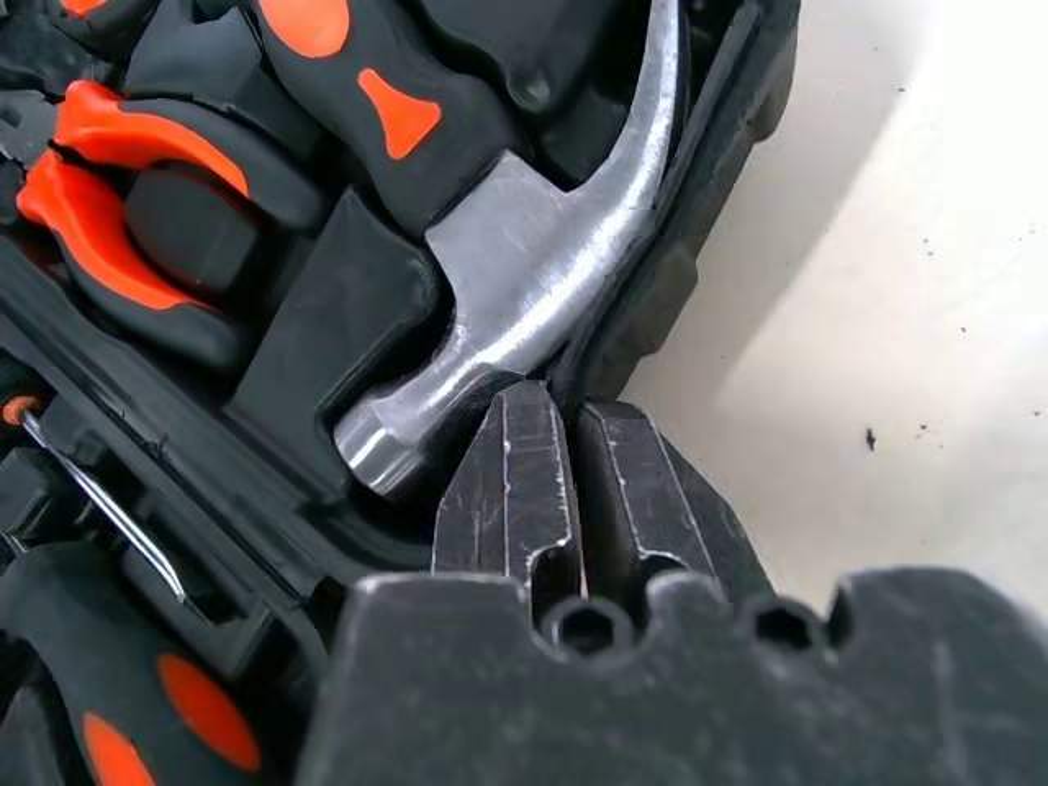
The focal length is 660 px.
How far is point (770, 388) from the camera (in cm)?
12.2
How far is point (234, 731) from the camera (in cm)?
12.8
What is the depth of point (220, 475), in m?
0.13
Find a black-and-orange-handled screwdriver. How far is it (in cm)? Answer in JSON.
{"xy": [428, 130], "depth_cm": 12.3}
